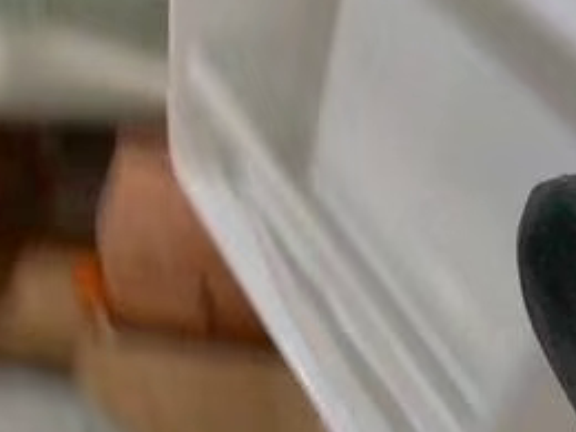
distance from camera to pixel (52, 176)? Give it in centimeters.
98.5 cm
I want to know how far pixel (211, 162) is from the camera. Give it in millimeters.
616 mm
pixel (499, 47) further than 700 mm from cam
No
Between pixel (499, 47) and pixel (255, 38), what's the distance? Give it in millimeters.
205 mm
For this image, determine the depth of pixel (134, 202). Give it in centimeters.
78.7 cm
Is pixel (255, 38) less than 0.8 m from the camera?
Yes
